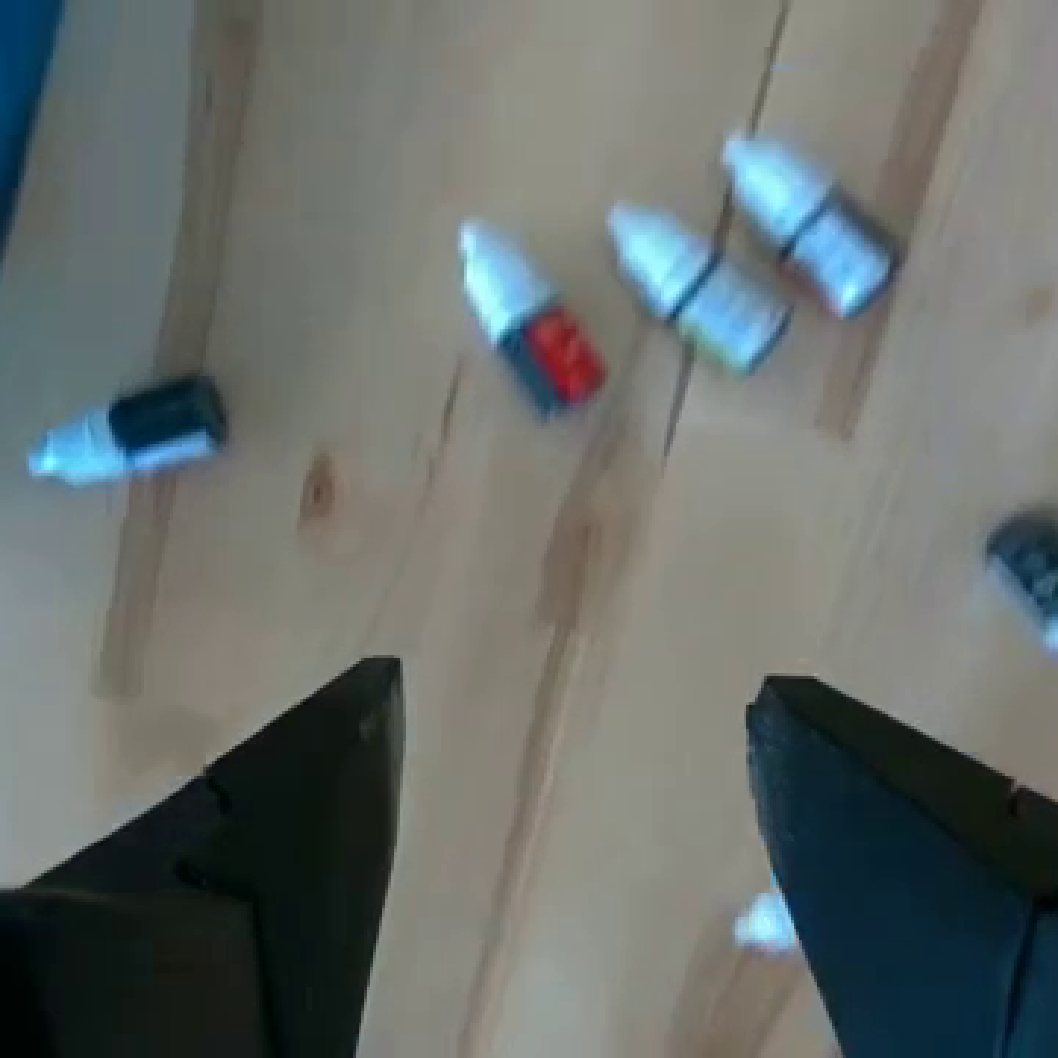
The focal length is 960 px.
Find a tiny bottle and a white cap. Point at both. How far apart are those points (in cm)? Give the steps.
Tiny bottle: pixel (727, 312), depth: about 21.6 cm
White cap: pixel (777, 180), depth: about 21.4 cm
Offset in the image plane: about 3.2 cm
Depth offset = 21.6 - 21.4 = 0.2 cm
Total distance = sqrt(offset in the image plane^2 + depth offset^2) = sqrt(3.2^2 + 0.2^2) = 3.2 cm
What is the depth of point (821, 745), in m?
0.09
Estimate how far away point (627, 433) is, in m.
0.24
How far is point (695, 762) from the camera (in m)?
0.25
